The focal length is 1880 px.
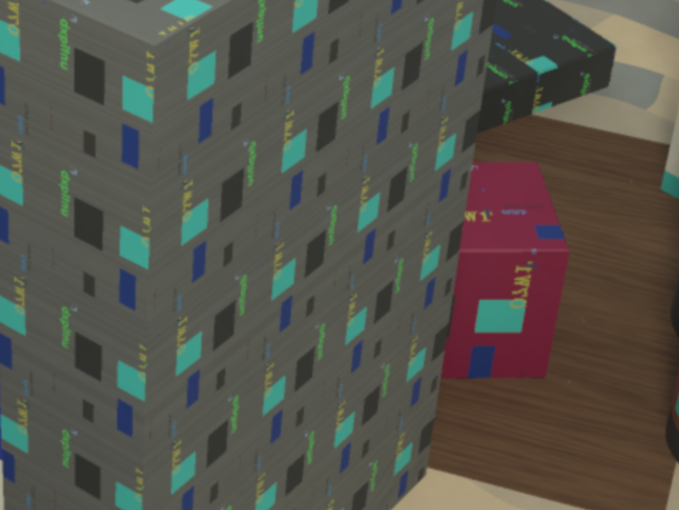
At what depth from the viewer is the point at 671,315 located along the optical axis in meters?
0.929

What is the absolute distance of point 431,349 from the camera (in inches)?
30.28

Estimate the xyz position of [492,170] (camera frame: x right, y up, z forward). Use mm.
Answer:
(72, 39, 887)

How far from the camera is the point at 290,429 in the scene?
684 millimetres

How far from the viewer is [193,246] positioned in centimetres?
57.0

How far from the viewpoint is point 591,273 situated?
95.4 centimetres

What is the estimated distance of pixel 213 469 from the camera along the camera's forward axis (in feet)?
2.110

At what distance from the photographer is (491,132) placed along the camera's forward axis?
105.4cm

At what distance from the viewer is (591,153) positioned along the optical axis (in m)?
1.044

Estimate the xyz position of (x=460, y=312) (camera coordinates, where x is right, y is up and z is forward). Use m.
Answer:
(0.054, -0.026, 0.855)

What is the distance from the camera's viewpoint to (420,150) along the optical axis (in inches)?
26.83
